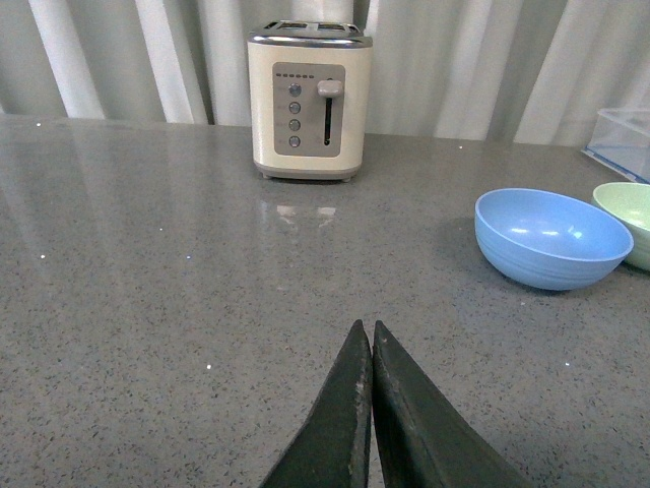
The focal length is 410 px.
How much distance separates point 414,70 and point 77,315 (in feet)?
2.133

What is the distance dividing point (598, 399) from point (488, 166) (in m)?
0.453

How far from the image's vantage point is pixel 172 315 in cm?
32.3

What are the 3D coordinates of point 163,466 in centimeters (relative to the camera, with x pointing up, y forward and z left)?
(-11.8, 22.0, 8.8)

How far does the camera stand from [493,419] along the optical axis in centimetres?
25.6

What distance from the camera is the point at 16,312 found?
31.9 cm

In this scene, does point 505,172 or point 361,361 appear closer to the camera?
point 361,361

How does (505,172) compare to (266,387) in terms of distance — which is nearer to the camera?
(266,387)

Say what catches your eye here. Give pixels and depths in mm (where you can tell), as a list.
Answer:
- green bowl [626,218]
- blue bowl [551,236]: 426 mm

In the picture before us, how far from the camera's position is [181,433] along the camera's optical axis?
23.7 centimetres

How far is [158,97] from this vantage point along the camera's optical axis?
2.476ft

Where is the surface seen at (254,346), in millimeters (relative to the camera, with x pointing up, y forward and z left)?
(-71, 299, 52)

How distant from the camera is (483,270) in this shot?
1.299ft

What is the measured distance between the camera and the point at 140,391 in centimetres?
26.0

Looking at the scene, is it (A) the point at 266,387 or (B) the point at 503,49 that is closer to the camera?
(A) the point at 266,387

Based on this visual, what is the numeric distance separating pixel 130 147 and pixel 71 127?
0.178 meters

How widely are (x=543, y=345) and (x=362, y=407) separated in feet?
0.979

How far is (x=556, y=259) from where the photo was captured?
322 mm
